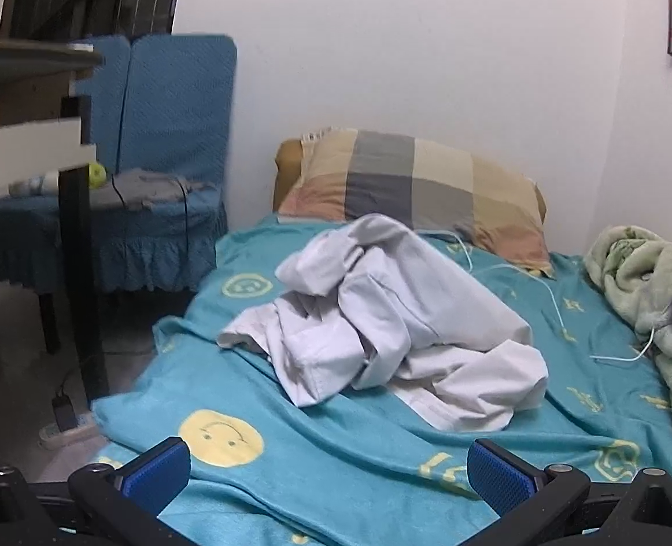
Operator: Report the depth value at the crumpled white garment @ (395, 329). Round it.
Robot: 40 centimeters
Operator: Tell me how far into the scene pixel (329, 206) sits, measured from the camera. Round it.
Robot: 108 centimeters
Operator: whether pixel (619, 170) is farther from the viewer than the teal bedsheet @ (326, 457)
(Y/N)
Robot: Y
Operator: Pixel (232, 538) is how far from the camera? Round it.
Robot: 23 centimeters
